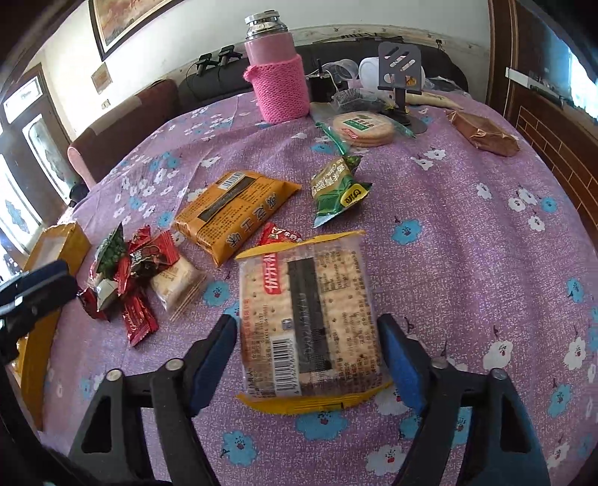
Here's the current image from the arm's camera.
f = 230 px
The camera's distance to the orange biscuit pack at 232,212 is greater than its distance to point 300,428 by 0.075 meters.
The camera's distance to the phone stand at 400,71 is greater than its distance to the green packet at 336,186 by 0.042 meters.
The camera's distance to point 166,187 is greater than its distance to the brown packet at 481,132 by 0.073 meters.
The camera's distance to the bag at 362,128 is greater than its distance to point 184,264 by 0.072 meters.
A string stretched from point 413,127 to the green packet at 336,186 would measure 0.196 meters.
Of point 385,157 and point 284,390, nearest the camera position is point 284,390.
Seen from the camera, point 394,133 lies at a depth of 0.228 meters.
